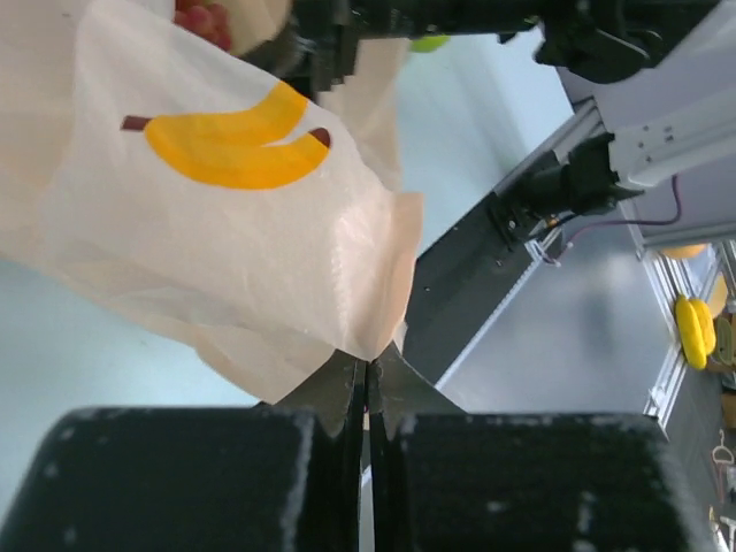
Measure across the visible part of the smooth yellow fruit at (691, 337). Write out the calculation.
Actual size ≈ 15.4 cm
Endpoints: (681, 296), (699, 368)
Size in pixels = sqrt((699 - 681)^2 + (368 - 296)^2) = 74 px
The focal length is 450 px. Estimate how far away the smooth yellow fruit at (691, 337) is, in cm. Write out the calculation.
Depth = focal length * actual size / size in pixels = 450 * 15.4 / 74 = 93.6 cm
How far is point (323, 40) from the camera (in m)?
0.204
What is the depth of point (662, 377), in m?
0.858
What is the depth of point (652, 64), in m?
0.265
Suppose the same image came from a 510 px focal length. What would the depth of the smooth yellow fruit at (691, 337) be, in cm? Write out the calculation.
Depth = focal length * actual size / size in pixels = 510 * 15.4 / 74 = 106.1 cm
